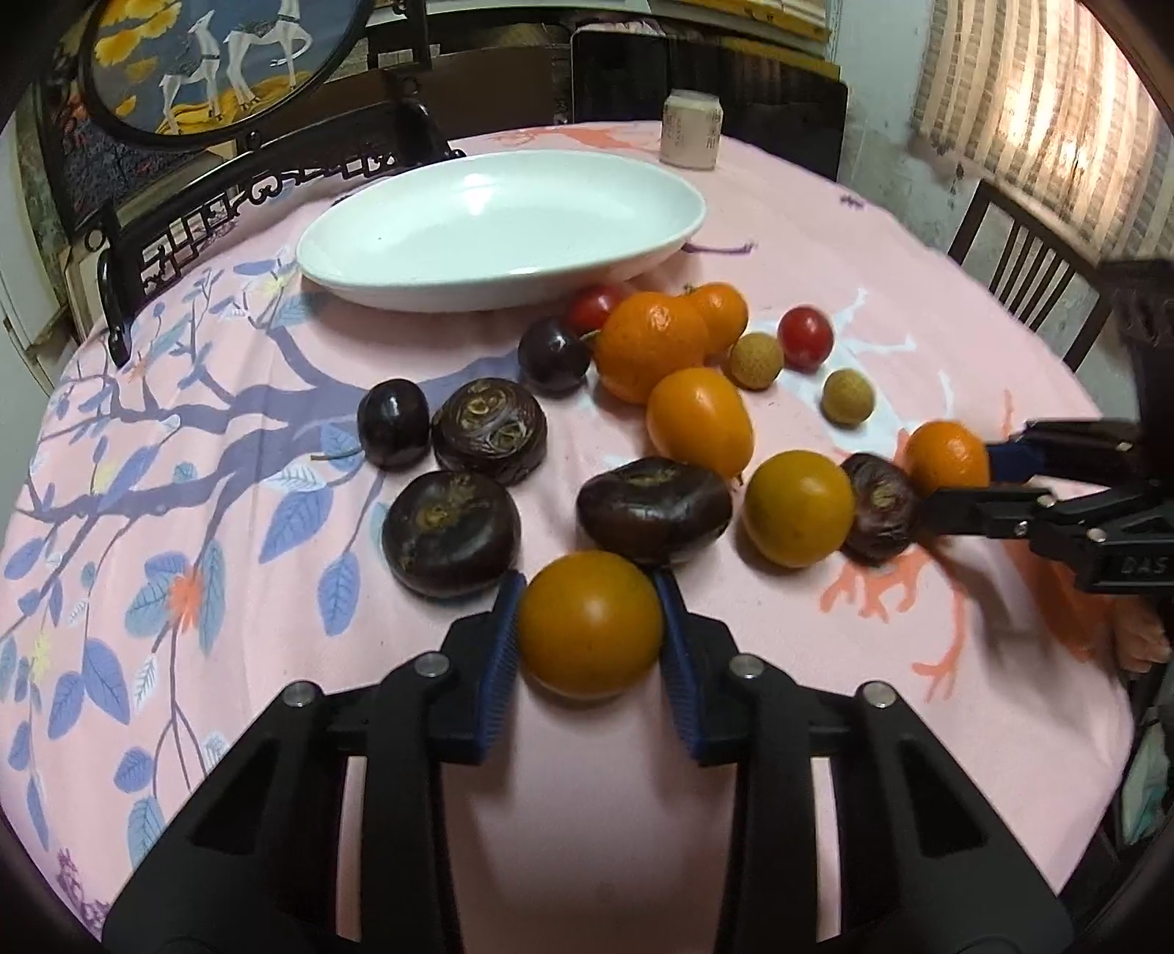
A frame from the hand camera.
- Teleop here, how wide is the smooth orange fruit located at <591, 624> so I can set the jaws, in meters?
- 0.034 m
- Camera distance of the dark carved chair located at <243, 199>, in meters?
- It's 0.277 m away.
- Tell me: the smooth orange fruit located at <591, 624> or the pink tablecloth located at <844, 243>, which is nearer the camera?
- The smooth orange fruit is nearer the lens.
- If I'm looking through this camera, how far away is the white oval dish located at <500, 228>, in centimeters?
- Somewhere near 26.9 cm.
